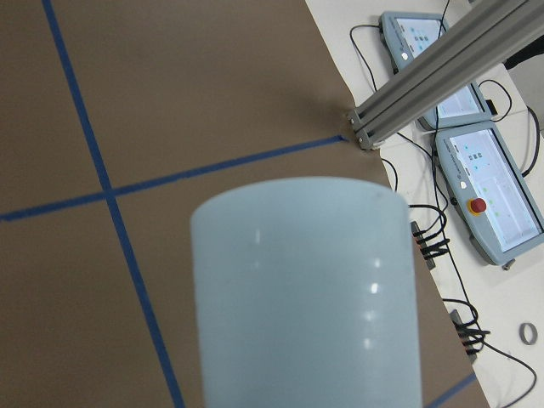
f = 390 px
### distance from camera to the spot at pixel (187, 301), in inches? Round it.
17 inches.

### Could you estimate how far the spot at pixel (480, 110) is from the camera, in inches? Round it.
35 inches.

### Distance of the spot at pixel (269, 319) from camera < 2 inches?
Nope.

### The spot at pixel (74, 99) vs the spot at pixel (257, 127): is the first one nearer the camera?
Yep.

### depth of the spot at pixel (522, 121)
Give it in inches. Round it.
40 inches.

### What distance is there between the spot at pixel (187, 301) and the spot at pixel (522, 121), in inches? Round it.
39 inches.

